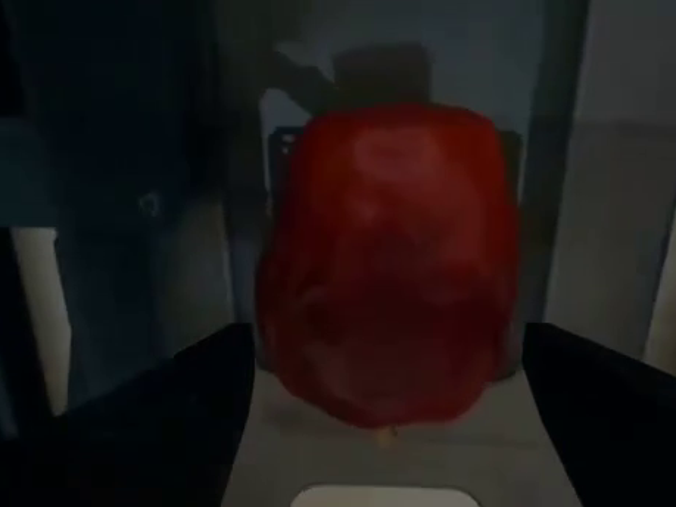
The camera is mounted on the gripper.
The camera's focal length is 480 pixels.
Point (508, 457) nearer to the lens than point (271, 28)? no
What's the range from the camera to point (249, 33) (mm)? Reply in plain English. The camera is 163 mm from point (249, 33).
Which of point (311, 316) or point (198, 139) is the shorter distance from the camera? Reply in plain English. Closer: point (311, 316)
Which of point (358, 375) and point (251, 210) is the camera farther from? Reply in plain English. I think point (251, 210).
